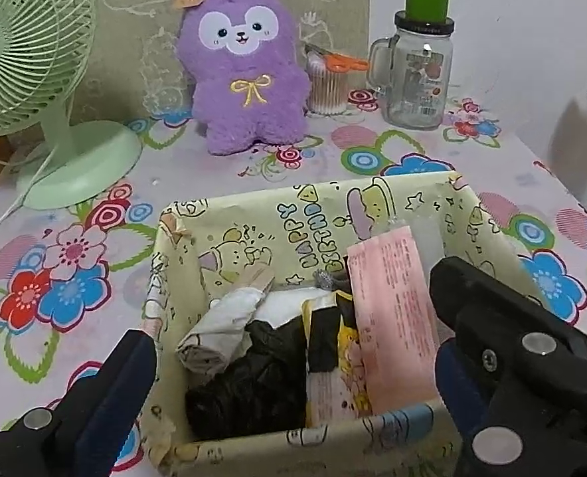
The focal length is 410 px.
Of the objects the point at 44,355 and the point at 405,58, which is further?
the point at 405,58

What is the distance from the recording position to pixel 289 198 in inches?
9.63

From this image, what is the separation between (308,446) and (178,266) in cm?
13.3

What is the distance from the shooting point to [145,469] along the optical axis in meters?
0.21

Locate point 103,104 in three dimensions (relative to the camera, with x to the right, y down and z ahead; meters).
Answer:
(-0.269, -0.187, 0.511)

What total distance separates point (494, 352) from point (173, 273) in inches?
7.07

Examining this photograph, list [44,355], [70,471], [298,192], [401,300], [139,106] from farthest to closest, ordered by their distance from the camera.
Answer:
[139,106] > [44,355] > [298,192] > [401,300] > [70,471]

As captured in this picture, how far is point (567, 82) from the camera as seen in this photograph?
2.045 feet

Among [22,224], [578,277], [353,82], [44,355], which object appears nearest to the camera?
[44,355]

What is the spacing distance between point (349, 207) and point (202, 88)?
0.26m

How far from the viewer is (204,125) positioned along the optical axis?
19.92 inches

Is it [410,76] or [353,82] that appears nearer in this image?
[410,76]

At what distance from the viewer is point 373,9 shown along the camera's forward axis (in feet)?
1.62

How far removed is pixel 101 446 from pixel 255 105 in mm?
395

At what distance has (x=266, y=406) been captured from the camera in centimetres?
18.0

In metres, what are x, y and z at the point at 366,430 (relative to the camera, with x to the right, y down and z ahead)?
(0.027, 0.071, 0.138)

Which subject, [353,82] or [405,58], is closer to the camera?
[405,58]

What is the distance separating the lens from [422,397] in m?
0.17

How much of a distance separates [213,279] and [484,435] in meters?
0.24

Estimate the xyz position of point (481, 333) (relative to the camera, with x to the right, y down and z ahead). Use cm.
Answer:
(4.0, 2.1, 8.0)

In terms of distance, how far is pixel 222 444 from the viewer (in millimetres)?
136

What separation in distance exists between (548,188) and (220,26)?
41.1 cm

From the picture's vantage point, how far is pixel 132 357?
98 mm
